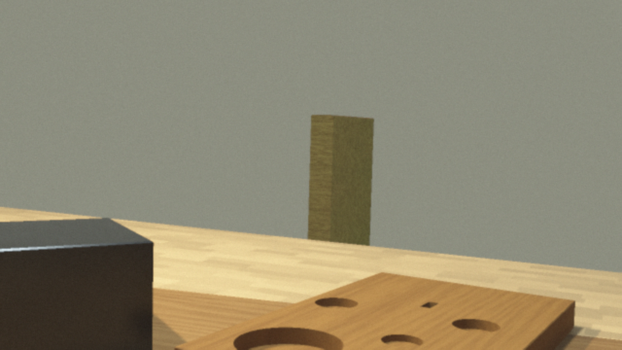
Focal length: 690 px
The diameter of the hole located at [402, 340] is 2.0 centimeters.
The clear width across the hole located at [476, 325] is 2.5 centimeters.
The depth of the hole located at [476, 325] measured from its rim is 0.6 centimeters.
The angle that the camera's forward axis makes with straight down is 86 deg.
